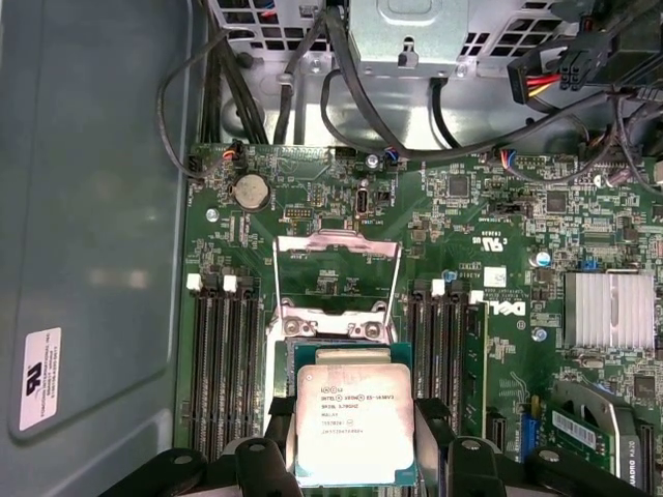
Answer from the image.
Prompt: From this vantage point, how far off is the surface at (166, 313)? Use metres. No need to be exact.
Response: 0.23 metres

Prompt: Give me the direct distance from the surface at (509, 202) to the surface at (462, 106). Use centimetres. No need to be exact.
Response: 7 centimetres

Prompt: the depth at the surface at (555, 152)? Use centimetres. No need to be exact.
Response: 26 centimetres

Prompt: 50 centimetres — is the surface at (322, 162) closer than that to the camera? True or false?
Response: True

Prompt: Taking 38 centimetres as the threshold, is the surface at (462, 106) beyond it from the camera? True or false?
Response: False

